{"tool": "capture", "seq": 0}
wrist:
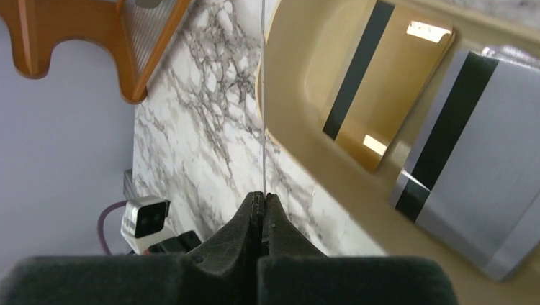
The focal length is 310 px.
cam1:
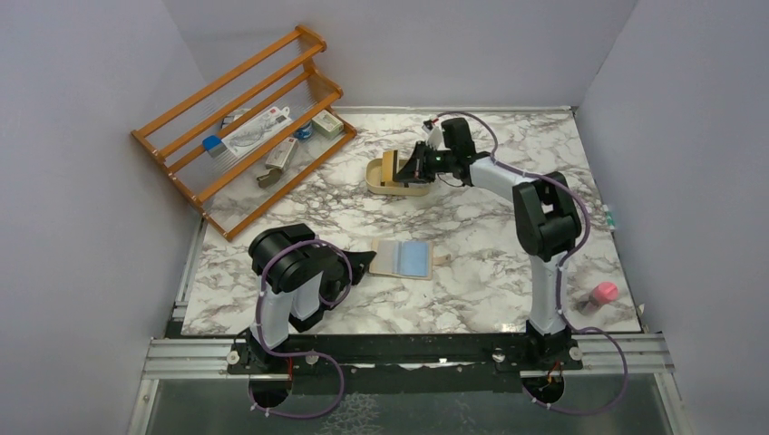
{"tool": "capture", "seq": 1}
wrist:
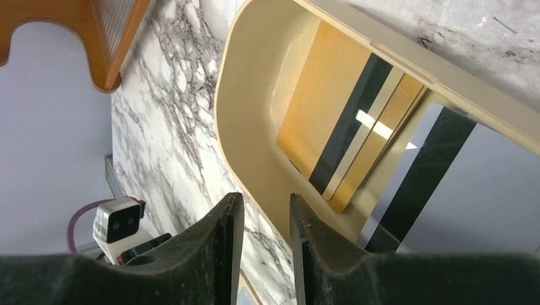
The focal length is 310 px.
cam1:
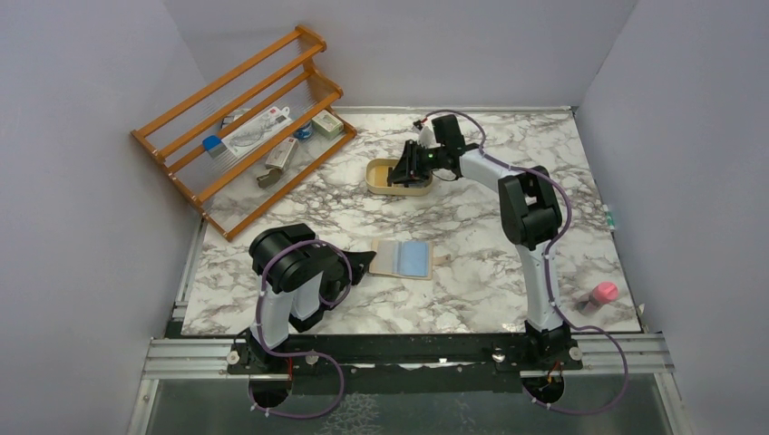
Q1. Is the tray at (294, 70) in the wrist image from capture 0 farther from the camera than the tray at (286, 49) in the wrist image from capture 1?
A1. yes

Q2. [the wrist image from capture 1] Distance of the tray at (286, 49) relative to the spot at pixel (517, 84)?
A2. 0.112 m

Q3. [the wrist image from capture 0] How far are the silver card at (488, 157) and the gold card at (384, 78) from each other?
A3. 0.066 m

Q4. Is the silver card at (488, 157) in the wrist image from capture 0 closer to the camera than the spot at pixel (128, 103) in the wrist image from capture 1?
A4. yes

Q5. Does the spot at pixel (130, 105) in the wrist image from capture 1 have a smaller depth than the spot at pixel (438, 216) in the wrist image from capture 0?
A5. no

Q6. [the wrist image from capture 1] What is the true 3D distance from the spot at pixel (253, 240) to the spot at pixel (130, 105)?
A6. 0.342 m

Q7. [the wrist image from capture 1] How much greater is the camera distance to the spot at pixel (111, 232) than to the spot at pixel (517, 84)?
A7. 0.239 m

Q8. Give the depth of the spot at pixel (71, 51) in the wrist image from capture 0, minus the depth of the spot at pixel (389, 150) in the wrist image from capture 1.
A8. 0.423 m

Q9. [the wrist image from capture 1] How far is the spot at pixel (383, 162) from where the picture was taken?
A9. 0.144 m

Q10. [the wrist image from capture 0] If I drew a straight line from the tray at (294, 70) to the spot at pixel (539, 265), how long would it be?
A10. 0.166 m

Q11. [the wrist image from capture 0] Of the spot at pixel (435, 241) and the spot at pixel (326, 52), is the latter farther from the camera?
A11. yes

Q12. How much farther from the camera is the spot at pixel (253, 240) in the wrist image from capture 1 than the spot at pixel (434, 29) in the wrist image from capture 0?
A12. 0.116 m

